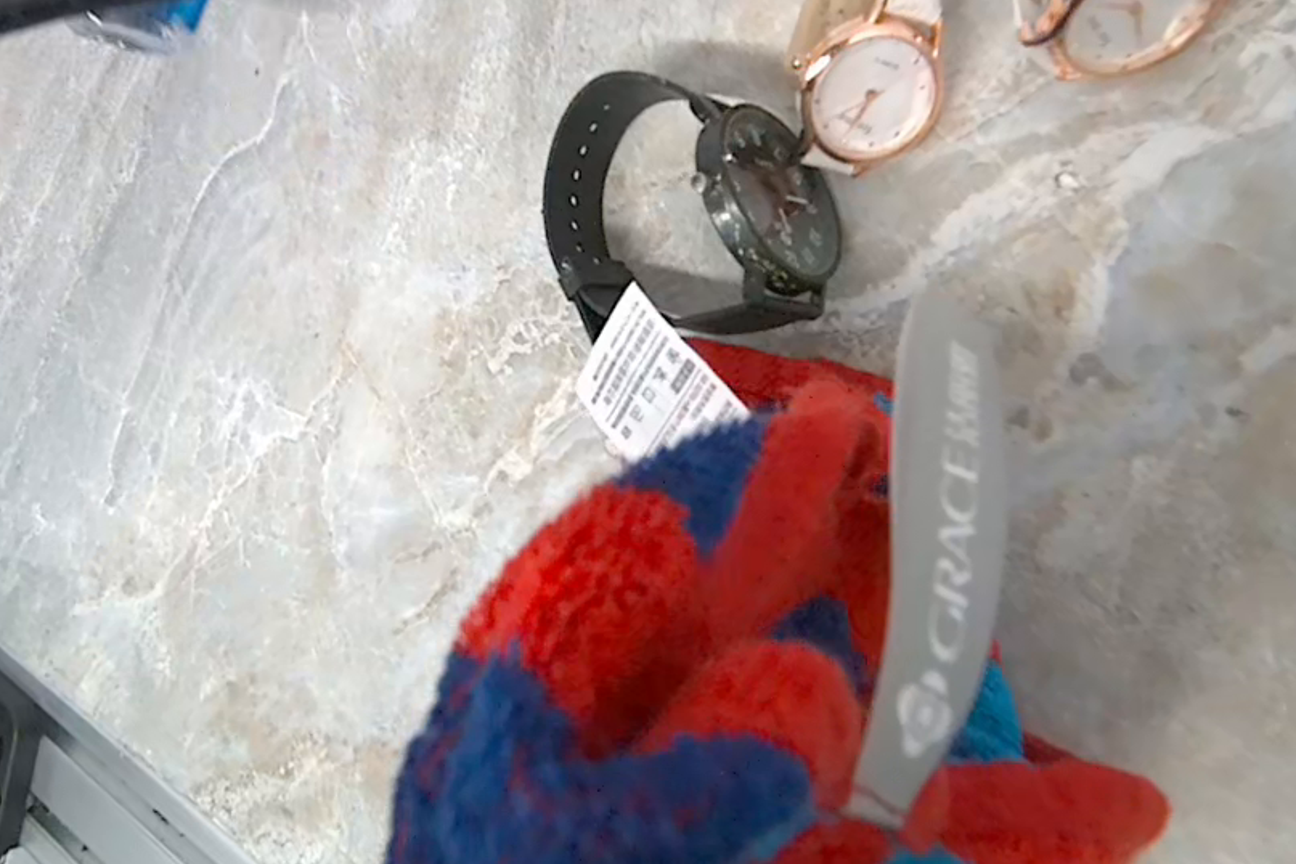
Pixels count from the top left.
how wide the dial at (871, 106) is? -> Approx. 2.8 centimetres.
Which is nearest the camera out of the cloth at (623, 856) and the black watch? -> The cloth.
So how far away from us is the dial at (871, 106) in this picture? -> Approx. 22.9 centimetres.
